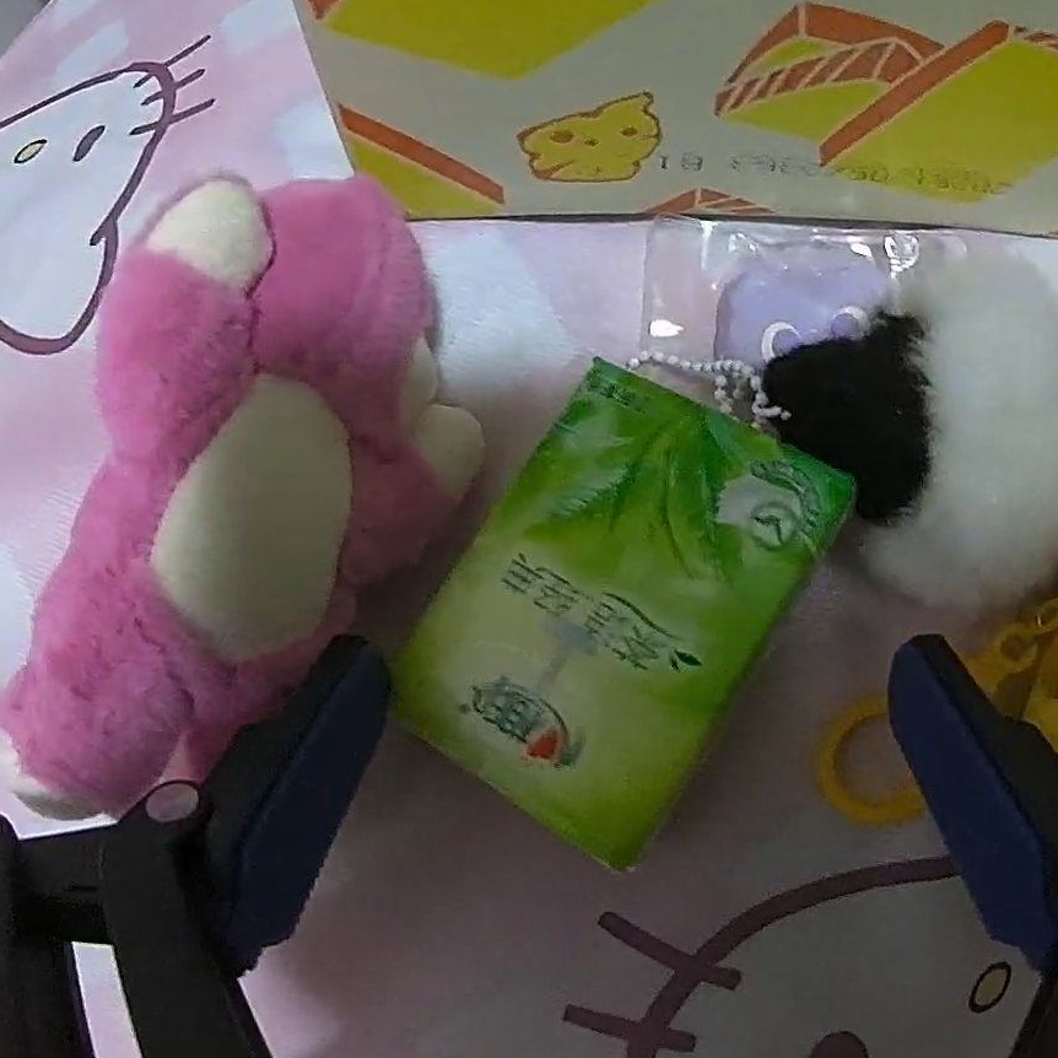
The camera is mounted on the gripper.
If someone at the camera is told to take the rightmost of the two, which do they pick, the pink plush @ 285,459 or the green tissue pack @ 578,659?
the green tissue pack
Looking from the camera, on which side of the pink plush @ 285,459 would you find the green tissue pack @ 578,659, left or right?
right
